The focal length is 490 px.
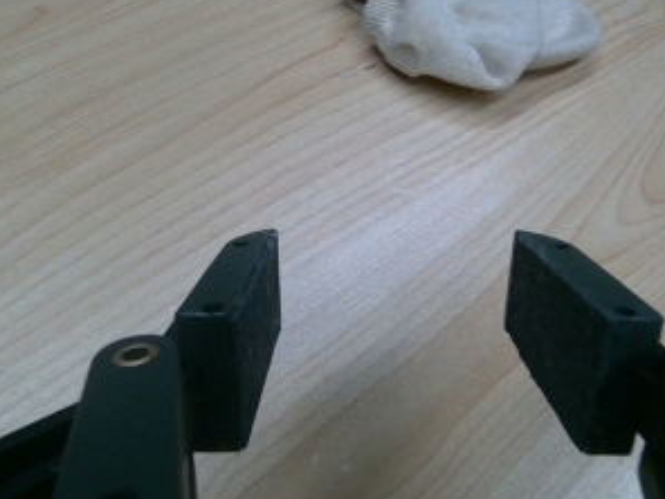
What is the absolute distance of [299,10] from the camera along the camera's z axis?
0.214m

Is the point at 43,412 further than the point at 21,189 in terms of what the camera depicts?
No

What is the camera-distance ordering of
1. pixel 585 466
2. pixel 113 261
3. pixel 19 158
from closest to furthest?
pixel 585 466 → pixel 113 261 → pixel 19 158

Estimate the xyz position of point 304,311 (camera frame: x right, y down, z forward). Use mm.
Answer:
(-8, 17, 139)

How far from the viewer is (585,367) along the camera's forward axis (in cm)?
7.3

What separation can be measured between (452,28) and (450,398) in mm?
132

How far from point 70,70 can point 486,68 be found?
160 millimetres

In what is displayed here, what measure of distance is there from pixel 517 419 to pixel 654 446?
6.1 centimetres

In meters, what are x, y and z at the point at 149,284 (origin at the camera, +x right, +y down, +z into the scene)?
(-0.053, 0.010, 0.143)

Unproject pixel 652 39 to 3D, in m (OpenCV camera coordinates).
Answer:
(0.140, -0.092, 0.206)

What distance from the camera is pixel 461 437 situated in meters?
0.122

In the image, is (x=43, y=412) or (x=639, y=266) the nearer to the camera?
(x=43, y=412)

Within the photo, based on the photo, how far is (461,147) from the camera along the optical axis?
0.172m

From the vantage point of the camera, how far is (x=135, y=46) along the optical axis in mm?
199

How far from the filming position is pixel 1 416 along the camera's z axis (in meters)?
0.123

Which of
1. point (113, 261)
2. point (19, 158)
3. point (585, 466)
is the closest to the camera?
point (585, 466)

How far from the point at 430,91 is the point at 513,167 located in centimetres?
4.6

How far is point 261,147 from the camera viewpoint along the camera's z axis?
0.561ft

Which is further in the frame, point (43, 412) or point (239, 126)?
point (239, 126)

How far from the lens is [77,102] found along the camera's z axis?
0.182 meters

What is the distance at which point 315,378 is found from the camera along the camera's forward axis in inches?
5.07

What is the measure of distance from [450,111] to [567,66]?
0.195ft

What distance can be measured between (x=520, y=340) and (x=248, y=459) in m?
0.070
